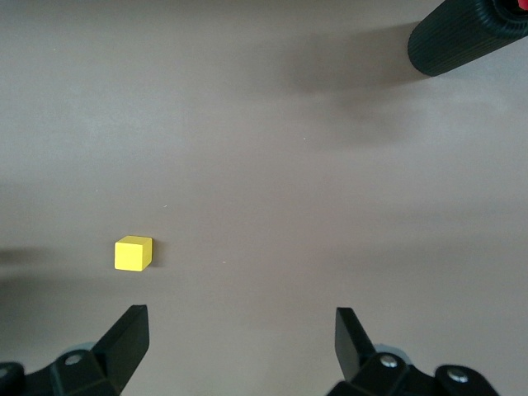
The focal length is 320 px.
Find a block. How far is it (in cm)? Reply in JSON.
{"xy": [133, 253], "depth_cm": 55.2}
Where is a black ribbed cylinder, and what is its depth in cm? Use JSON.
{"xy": [462, 37], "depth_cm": 39.7}
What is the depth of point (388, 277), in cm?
60.8
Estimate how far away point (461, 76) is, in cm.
55.1
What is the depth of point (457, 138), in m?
0.566
